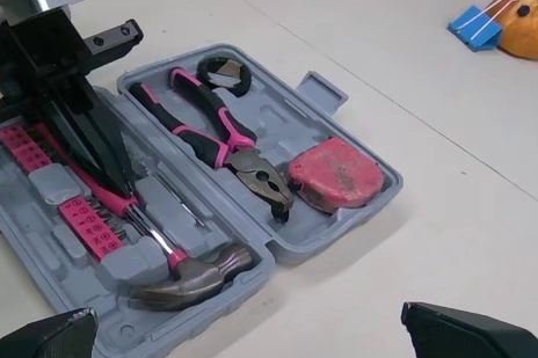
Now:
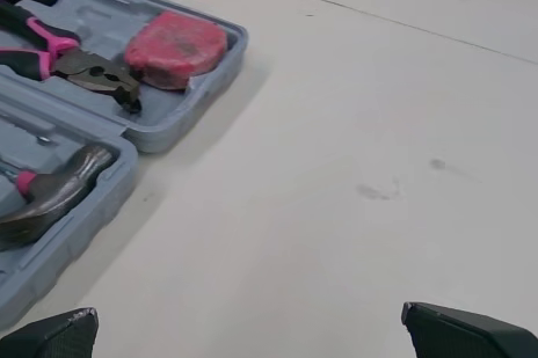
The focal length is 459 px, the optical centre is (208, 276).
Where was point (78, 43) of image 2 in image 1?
[254, 143]
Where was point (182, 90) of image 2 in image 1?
[328, 214]
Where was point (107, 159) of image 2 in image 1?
[247, 262]
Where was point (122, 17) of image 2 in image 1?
[296, 127]
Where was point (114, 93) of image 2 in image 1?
[271, 201]
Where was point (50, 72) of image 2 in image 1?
[223, 163]
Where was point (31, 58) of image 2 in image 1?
[213, 146]
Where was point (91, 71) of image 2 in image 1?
[257, 173]
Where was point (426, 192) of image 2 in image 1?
out of view
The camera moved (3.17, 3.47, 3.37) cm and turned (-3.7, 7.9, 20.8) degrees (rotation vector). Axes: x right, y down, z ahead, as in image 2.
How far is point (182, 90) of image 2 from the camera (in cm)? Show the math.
In image 1: (328, 214)
Lens distortion: small
With the camera's turn undone = (328, 214) rotated by (3.7, -7.9, -20.8) degrees = (230, 159)
Disparity in y = 159 − 90 = 69 px
Pixels from centre = 159 − 276 = -117 px
Depth = (focal length × move down − pixels from centre × move ahead) / disparity = (459 × 3.47 − (-117) × 3.37) / 69 = (1592.73 − (-394.29)) / 69 = 1987.02 / 69 = 28.8 cm
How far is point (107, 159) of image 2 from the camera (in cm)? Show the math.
In image 1: (247, 262)
Lens distortion: small
With the camera's turn undone = (247, 262) rotated by (3.7, -7.9, -20.8) degrees = (172, 231)
Disparity in y = 231 − 159 = 72 px
Pixels from centre = 231 − 276 = -45 px
Depth = (focal length × move down − pixels from centre × move ahead) / disparity = (459 × 3.47 − (-45) × 3.37) / 72 = (1592.73 − (-151.65)) / 72 = 1744.38 / 72 = 24.2 cm
